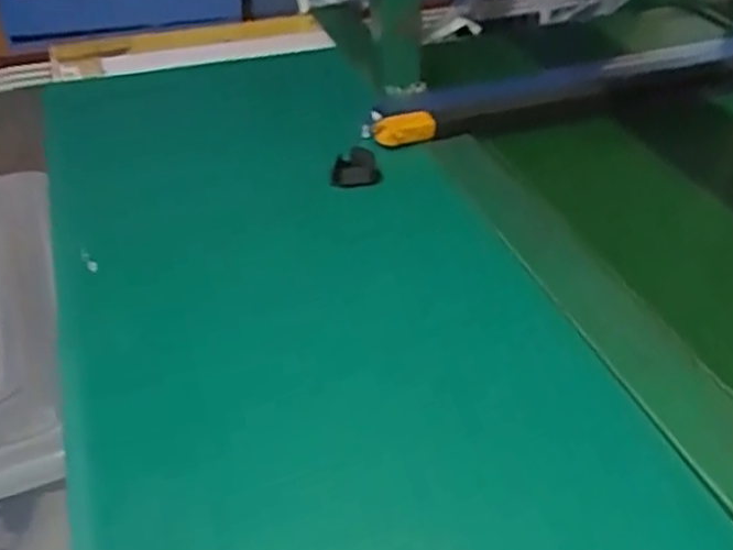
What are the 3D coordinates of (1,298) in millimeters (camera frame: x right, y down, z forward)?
(-533, 35, 1030)

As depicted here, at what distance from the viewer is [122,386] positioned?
1242 mm

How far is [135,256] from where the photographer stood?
1094mm

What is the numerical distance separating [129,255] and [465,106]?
2.193 feet

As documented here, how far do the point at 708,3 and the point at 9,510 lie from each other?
1.111 metres

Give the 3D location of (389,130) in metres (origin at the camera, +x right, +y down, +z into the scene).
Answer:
(0.019, -0.124, 0.605)

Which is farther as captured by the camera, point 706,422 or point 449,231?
point 449,231

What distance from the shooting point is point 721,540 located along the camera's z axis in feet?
1.626

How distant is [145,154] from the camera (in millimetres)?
837

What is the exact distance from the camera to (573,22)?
936 mm

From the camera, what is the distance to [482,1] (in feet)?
3.147

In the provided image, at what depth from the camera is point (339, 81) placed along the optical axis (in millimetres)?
916

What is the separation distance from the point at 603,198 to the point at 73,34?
59.3cm

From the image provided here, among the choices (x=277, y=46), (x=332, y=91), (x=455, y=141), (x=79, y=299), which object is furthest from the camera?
(x=79, y=299)

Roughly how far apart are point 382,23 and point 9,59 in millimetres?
415

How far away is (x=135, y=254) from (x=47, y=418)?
33.9 centimetres

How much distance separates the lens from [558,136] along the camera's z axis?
26.59 inches

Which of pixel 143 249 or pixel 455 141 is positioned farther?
pixel 143 249

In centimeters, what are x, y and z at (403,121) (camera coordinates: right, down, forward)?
(3.2, -13.3, 61.0)

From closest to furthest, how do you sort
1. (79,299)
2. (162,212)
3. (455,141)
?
(455,141), (162,212), (79,299)

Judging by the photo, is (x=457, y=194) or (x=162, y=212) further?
(x=162, y=212)

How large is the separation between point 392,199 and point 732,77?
1.194ft

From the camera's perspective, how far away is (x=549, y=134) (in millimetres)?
670
